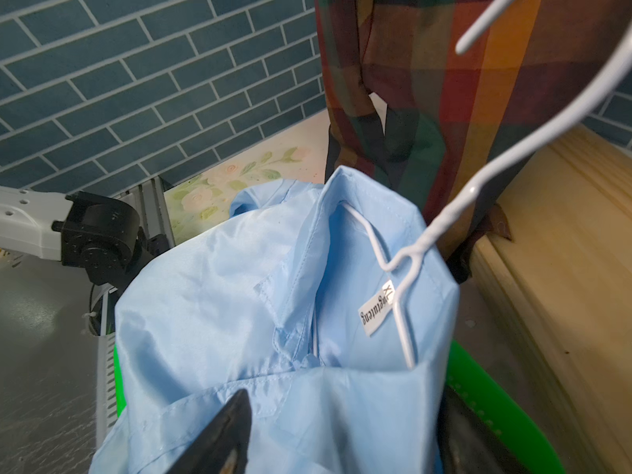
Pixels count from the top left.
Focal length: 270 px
Q1. Which is closer to where the photo was taken from, pixel (79, 397) or pixel (500, 292)?
A) pixel (79, 397)
B) pixel (500, 292)
A1. B

Q2. Estimate depth: pixel (432, 254).
A) 11.7 cm
B) 3.6 cm
C) 6.5 cm
A2. A

Q3. Depth order question: does pixel (508, 119) come after pixel (32, 378) going away from the camera?
A) Yes
B) No
A3. B

Q4. Pixel (627, 385) — depth?
A) 174.5 cm
B) 23.1 cm
C) 88.9 cm
D) 45.3 cm
A4. B

Q5. What's the length of the vector from pixel (79, 397) to pixel (627, 385)?
A) 63.3 cm
B) 179.9 cm
C) 37.6 cm
D) 106.7 cm
A5. A

Q6. What's the camera's distance to pixel (385, 41)?
A) 17.5 cm
B) 11.9 cm
C) 25.8 cm
A6. C

